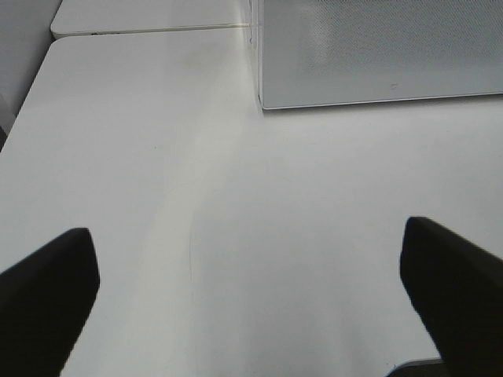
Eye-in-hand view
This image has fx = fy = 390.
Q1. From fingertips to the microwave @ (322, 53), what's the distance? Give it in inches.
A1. 15.5 in

